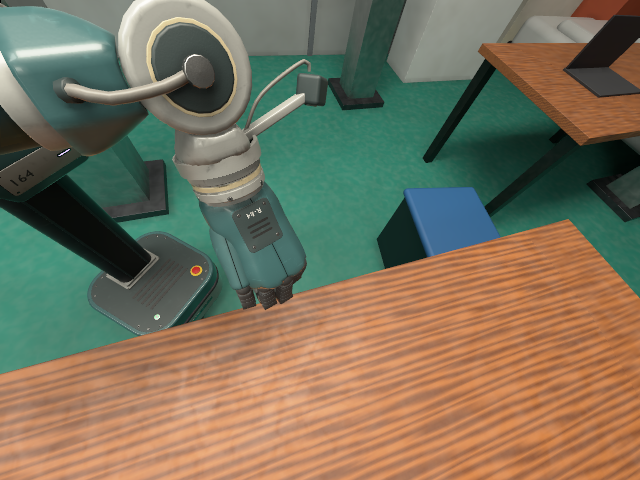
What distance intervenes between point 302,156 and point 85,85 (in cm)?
180.5

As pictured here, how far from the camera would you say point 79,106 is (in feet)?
0.408

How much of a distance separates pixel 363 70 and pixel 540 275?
1997mm

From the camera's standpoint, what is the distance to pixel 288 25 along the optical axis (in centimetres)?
229.0

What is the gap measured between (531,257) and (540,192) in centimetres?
182.9

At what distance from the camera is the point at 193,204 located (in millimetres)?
1524

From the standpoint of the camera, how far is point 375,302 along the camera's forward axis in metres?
0.561

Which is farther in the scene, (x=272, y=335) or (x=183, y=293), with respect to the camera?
(x=183, y=293)

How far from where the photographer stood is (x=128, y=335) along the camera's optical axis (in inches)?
45.03

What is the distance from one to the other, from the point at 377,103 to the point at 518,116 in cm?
151.2

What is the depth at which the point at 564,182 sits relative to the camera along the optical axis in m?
2.111

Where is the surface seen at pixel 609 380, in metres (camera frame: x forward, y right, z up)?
(0.546, 0.628, -0.305)

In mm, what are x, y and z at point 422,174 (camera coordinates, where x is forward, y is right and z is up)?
(1925, 784, 501)

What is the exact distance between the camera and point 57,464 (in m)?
0.373

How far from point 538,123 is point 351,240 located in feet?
8.192

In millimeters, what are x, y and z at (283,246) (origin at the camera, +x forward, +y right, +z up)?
(236, -34, -6)

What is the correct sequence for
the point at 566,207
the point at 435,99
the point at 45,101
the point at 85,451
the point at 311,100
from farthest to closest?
the point at 435,99, the point at 566,207, the point at 85,451, the point at 311,100, the point at 45,101

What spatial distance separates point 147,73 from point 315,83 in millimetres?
126

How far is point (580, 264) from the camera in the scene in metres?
0.693

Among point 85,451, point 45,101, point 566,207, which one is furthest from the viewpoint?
point 566,207

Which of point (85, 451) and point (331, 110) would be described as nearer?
point (85, 451)

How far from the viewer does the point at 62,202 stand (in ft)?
2.145

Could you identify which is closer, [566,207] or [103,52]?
[103,52]
